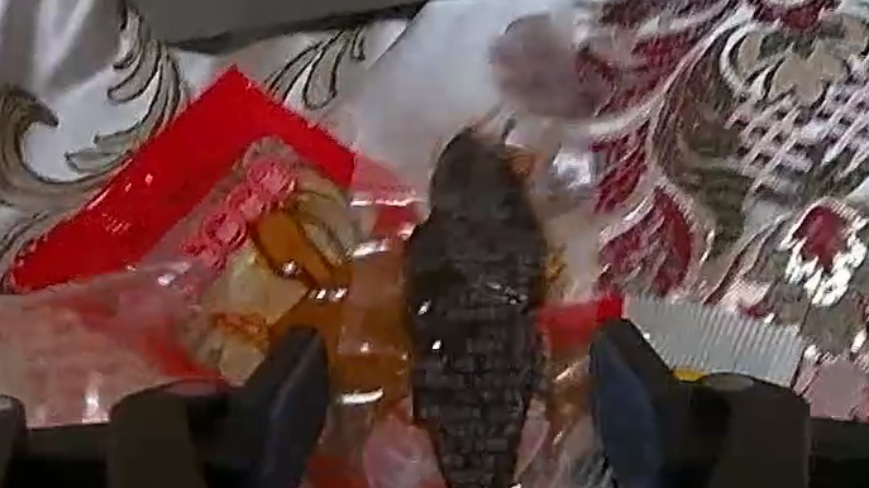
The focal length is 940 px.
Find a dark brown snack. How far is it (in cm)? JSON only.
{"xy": [478, 249], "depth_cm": 15.8}
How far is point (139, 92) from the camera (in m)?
0.316
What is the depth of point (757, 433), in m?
0.084
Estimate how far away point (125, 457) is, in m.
0.078
